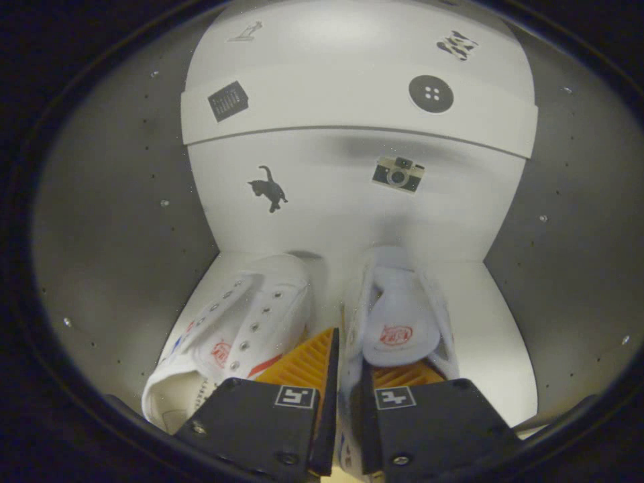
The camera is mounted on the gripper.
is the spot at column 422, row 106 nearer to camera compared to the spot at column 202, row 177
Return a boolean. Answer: True
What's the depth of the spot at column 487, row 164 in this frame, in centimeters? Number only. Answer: 14.9
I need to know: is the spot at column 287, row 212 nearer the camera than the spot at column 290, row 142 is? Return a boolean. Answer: False
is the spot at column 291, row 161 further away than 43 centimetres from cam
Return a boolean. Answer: False
